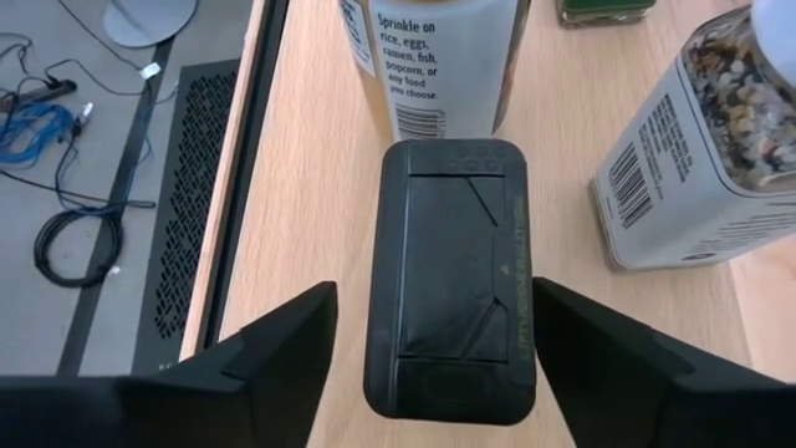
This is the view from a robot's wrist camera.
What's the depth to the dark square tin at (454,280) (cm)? about 7.5 cm
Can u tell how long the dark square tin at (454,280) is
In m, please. about 0.055 m
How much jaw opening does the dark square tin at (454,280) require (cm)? about 3.0 cm
